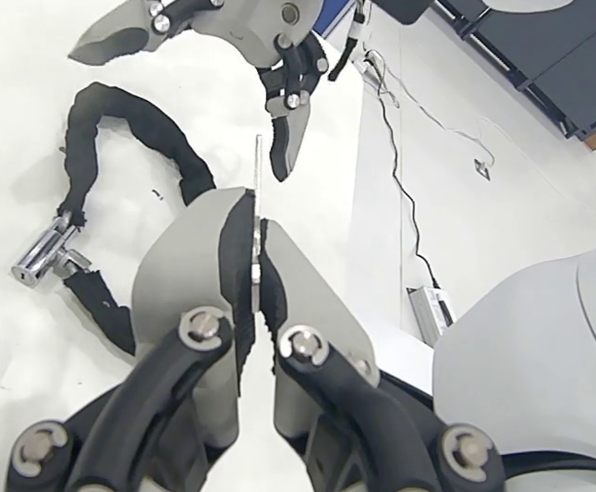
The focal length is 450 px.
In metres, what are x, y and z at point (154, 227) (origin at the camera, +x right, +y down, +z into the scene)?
(-0.117, -0.015, 0.353)

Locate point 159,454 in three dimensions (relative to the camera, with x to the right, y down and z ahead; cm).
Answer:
(-2.3, 3.4, 7.2)

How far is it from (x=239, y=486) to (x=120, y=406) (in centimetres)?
25.8

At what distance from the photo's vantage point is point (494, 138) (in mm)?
3273

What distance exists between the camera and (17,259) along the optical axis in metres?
0.27

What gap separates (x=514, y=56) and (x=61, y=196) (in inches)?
183.02

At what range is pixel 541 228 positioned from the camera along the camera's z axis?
2896 millimetres

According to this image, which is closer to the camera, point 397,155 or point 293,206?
point 293,206

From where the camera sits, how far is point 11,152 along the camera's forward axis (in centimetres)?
30.5

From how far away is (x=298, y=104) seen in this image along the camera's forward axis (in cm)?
26.7

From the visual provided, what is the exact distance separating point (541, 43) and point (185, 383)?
4812 millimetres

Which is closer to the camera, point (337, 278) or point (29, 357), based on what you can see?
point (29, 357)

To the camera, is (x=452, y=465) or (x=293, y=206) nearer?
(x=452, y=465)

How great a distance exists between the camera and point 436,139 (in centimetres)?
264.4

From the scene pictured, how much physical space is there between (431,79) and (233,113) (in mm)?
3014

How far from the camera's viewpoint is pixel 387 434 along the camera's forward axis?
0.07m

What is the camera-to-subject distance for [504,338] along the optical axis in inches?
17.34
